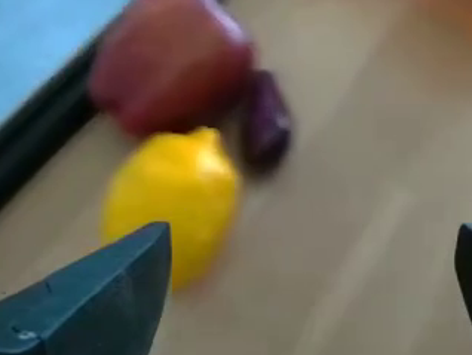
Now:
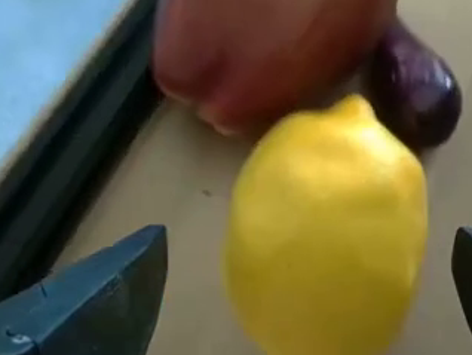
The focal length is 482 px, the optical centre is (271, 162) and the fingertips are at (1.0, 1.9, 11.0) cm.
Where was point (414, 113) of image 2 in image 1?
[259, 144]
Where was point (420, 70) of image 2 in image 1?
[268, 115]
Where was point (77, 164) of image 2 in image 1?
[33, 142]
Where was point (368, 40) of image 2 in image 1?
[232, 91]
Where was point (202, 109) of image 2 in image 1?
[116, 119]
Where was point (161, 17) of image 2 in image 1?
[99, 57]
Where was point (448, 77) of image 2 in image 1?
[285, 124]
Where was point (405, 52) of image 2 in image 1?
[263, 102]
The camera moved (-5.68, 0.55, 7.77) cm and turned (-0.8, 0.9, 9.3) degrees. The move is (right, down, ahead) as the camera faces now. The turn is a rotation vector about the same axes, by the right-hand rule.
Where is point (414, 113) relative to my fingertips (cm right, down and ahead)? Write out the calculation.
Same point in image 1: (259, 144)
Lens distortion: small
Corrected for the turn = (259, 144) rotated by (0.8, -0.9, -9.3) degrees = (248, 140)
Shift in x = 248 − 414 = -166 px
Pixels from centre = 248 − 271 = -23 px
Depth = (focal length × move right − pixels from centre × move ahead) / shift = (482 × (-5.68) − (-23) × 7.77) / (-166) = (-2737.76 − (-178.71)) / (-166) = -2559.05 / (-166) = 15.4 cm
Right of the camera = (x − centre x) × depth / focal length = (414 − 271) × 15.4 / 482 = 4.6 cm
Down from the camera = (y − centre y) × depth / focal length = (113 − 162) × 15.4 / 482 = -1.6 cm
Offset = (right, down, depth) − fingertips = (4.6, -1.6, 15.4) − (1.0, 1.9, 11.0) = (3.6, -3.5, 4.4) cm
Between the fingers? no
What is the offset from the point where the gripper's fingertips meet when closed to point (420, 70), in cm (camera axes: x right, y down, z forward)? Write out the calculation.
Same point in image 1: (268, 115)
Lens distortion: small
Corrected for the turn = (268, 115) rotated by (0.8, -0.9, -9.3) degrees = (252, 110)
Shift in x = 252 − 420 = -168 px
Pixels from centre = 252 − 271 = -19 px
Depth = (focal length × move right − pixels from centre × move ahead) / shift = (482 × (-5.68) − (-19) × 7.77) / (-168) = (-2737.76 − (-147.63)) / (-168) = -2590.13 / (-168) = 15.4 cm
Right of the camera = (x − centre x) × depth / focal length = (420 − 271) × 15.4 / 482 = 4.8 cm
Down from the camera = (y − centre y) × depth / focal length = (70 − 162) × 15.4 / 482 = -2.9 cm
Offset = (right, down, depth) − fingertips = (4.8, -2.9, 15.4) − (1.0, 1.9, 11.0) = (3.8, -4.8, 4.4) cm
Between the fingers? no
